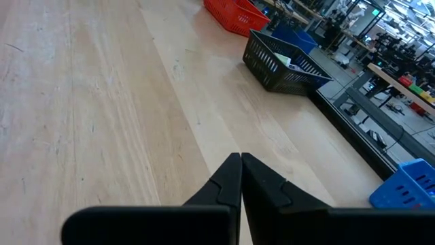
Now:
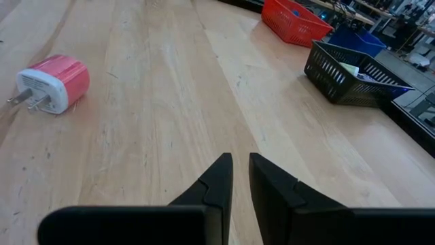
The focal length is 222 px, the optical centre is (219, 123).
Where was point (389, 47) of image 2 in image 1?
[320, 46]
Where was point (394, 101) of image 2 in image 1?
[319, 90]
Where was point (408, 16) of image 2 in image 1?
[334, 20]
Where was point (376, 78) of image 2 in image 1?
[305, 69]
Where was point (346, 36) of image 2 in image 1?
[285, 32]
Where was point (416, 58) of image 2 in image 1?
[339, 57]
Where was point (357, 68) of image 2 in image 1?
[289, 59]
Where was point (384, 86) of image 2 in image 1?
[310, 75]
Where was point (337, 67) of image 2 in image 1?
[271, 56]
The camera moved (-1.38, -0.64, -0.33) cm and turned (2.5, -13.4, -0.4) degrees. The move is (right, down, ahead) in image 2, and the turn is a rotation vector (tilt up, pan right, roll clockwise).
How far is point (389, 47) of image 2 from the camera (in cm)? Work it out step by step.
In image 1: (320, 46)
Lens distortion: small
With the camera's turn undone = (320, 46) rotated by (-2.5, 13.4, 0.4) degrees = (390, 47)
Shift in x = 390 - 389 = 1 px, too small to triangulate
Depth by eye ≈ 452.2 cm
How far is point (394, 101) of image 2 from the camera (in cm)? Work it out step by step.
In image 1: (319, 90)
Lens distortion: small
With the camera's turn undone = (319, 90) rotated by (-2.5, 13.4, 0.4) degrees = (390, 97)
Shift in x = 390 - 394 = -4 px, too small to triangulate
Depth by eye ≈ 37.2 cm
